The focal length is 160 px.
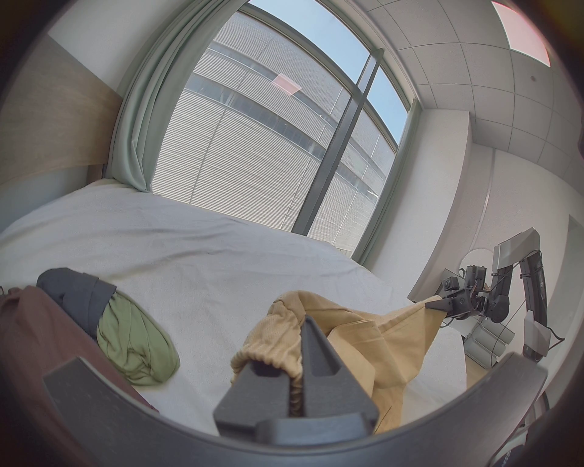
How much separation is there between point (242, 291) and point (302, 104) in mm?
1486

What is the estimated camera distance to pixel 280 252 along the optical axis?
803 mm

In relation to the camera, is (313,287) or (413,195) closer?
(313,287)

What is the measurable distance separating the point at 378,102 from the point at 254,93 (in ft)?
5.230

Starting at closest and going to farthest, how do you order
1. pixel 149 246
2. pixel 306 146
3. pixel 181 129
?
pixel 149 246 < pixel 181 129 < pixel 306 146

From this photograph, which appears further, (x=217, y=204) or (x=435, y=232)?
(x=435, y=232)

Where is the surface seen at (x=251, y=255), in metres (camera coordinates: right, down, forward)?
(-0.160, 0.088, 0.616)

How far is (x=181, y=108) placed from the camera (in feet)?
2.298

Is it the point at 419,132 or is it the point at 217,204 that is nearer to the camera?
the point at 217,204

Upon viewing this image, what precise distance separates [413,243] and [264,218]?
5.719 ft

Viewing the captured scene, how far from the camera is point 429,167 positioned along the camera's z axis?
1553 mm

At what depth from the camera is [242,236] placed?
2.576ft

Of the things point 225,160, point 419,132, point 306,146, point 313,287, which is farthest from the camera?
point 419,132

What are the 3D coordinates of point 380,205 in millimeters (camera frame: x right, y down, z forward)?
(1133, -358, 1843)

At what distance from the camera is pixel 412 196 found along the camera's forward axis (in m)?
1.689

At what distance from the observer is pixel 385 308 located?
24.86 inches

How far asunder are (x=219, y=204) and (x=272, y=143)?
62.8 centimetres

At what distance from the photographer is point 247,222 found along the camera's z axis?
1.096m

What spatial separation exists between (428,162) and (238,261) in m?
2.481

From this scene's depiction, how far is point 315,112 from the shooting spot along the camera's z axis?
121.9 centimetres

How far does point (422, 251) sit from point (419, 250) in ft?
0.115

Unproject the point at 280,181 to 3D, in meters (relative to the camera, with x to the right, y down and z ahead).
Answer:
(-0.094, -0.452, 1.317)

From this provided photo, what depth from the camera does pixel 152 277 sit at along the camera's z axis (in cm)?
26.9
